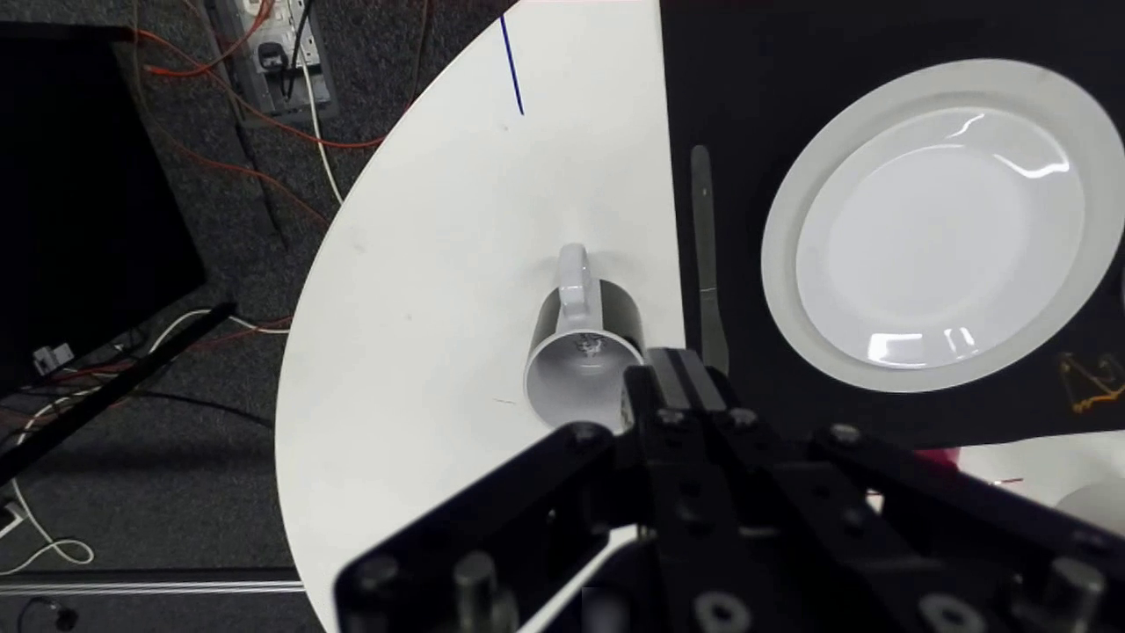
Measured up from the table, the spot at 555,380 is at 9.4 centimetres.
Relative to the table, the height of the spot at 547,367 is 9.7 centimetres.
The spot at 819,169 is 1.6 centimetres above the table.
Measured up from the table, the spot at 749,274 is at 0.0 centimetres.
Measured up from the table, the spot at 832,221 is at 1.6 centimetres.
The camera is 47.0 centimetres above the table.
